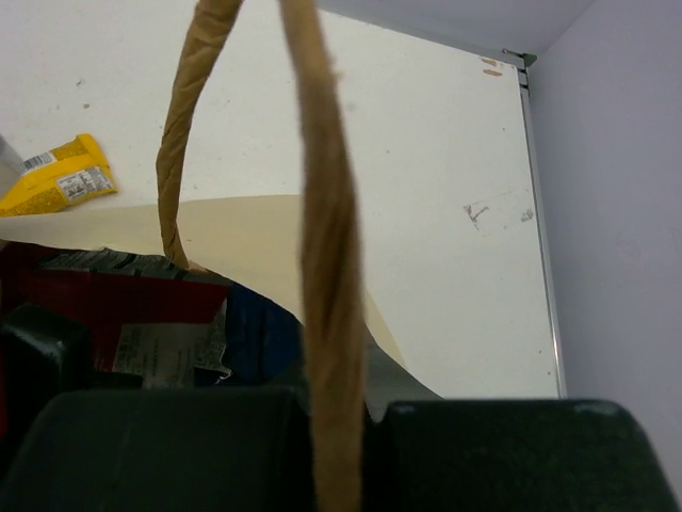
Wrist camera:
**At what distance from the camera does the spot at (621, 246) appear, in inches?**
About 19.4 inches.

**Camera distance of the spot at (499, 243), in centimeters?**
About 52.0 centimeters.

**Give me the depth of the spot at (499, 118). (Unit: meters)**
About 0.584 meters.

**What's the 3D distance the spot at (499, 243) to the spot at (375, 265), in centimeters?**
About 17.1 centimeters.

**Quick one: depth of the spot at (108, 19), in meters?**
About 0.446 meters.

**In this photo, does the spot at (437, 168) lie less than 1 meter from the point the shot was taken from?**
Yes.

